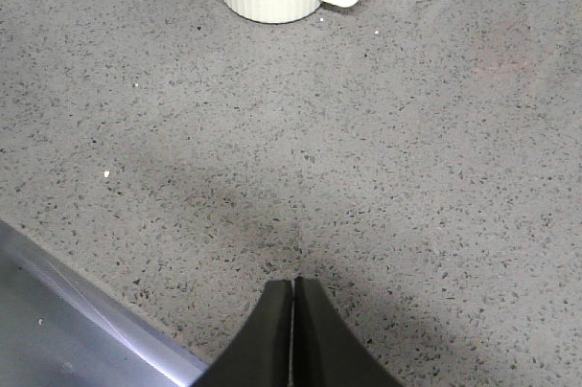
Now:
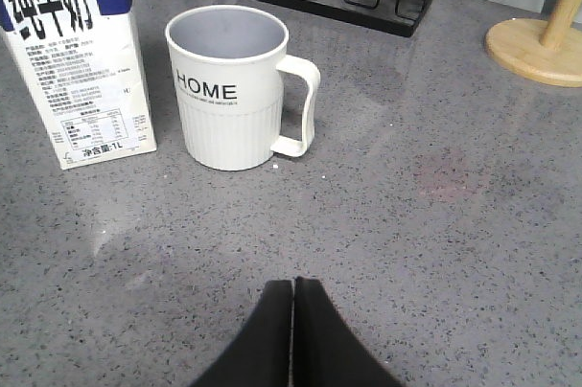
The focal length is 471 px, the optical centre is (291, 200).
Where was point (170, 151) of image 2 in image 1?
[203, 0]
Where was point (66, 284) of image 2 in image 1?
[101, 138]
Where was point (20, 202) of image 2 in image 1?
[47, 51]
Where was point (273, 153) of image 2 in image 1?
[320, 3]
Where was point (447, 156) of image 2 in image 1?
[521, 12]
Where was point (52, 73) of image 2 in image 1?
out of view
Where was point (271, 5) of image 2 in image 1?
out of view
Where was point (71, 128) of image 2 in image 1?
out of view
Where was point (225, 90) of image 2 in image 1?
out of view
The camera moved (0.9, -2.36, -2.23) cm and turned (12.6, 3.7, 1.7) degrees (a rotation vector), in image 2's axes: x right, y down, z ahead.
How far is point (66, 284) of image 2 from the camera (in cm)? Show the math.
Match in image 1: (101, 138)
Lens distortion: small
With the camera's turn undone = (101, 138) rotated by (-12.6, -3.7, -1.7) degrees = (65, 248)
Shift in y = 248 - 284 = -36 px
Pixels from centre = 248 - 200 = 48 px
Depth = (focal length · move down - pixels from centre · move ahead) / shift = (471 · (-2.36) - 48 · (-2.23)) / (-36) = (-1111.56 - (-107.04)) / (-36) = -1004.52 / (-36) = 27.9 cm
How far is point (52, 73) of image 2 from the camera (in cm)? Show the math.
Match in image 1: out of view, so can't triangulate
Estimated depth ≈ 30.3 cm
